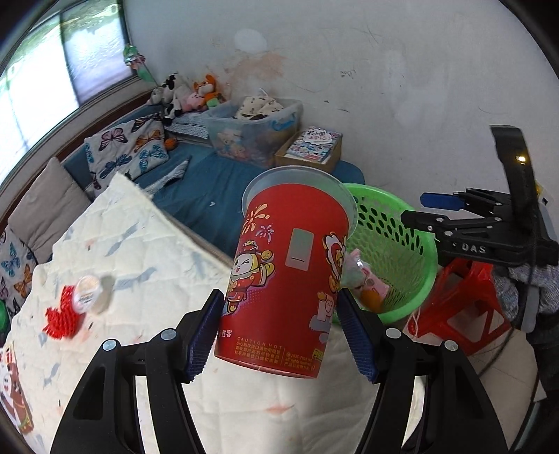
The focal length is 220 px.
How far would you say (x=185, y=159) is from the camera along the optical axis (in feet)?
3.586

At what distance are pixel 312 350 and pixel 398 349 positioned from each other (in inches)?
1.61

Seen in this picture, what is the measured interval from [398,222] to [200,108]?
1300 mm

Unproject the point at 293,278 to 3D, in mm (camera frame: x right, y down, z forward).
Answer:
(7, 18, 97)

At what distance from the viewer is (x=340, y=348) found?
0.621ft

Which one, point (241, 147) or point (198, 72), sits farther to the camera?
point (198, 72)

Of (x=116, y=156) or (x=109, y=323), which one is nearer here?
(x=109, y=323)

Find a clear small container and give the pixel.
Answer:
(89, 292)

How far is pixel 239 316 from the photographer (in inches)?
3.67

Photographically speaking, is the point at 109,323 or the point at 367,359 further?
the point at 109,323

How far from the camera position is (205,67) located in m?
0.975

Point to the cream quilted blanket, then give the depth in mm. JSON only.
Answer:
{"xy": [104, 244], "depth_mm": 312}

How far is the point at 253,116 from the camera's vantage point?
793 mm

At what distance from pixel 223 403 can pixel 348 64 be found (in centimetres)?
98.5

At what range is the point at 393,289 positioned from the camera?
39.0 centimetres

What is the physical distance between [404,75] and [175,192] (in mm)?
1062

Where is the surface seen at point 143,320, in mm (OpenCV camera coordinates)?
(-173, 106, 221)

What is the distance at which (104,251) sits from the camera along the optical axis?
0.302 m

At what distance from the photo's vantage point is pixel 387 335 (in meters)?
0.071
